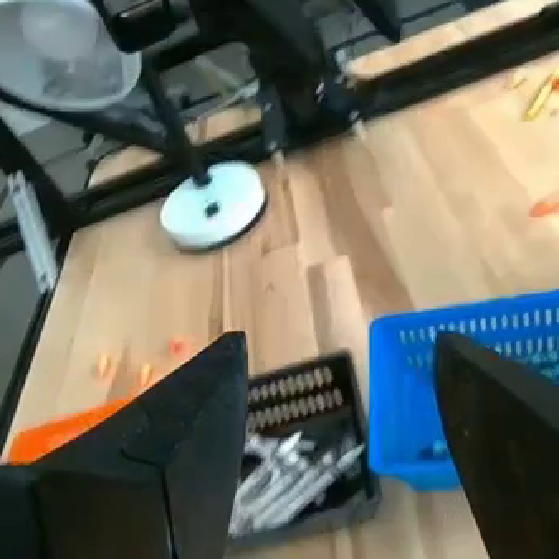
**Question:** how much do we translate the arm in the plane normal to the approach direction to target the black basket at (285, 410)
I need it in centimetres. Round it.
**Answer:** 2 to the left; 19 down

**Question:** What is the projected distance from the fingertips to the black basket at (285, 410) along the approach direction? I need it in centimetres. Round it. Just the number.
**Answer:** 24

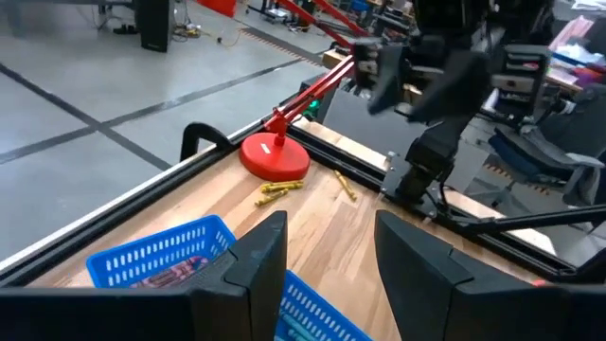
**Question:** What is the projected distance from the fingertips to the yellow crayon at (270, 198) along the approach direction? I need it in centimetres. Round it. Just the number.
**Answer:** 41

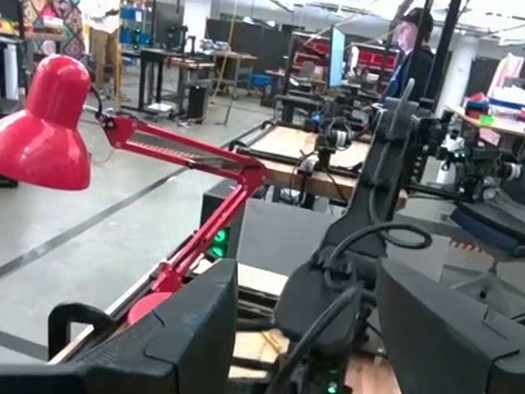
**Question:** What is the projected distance from the fingertips to the red lamp at (29, 146) along the approach direction? I need it in centimetres. Round it. Just the number.
**Answer:** 34

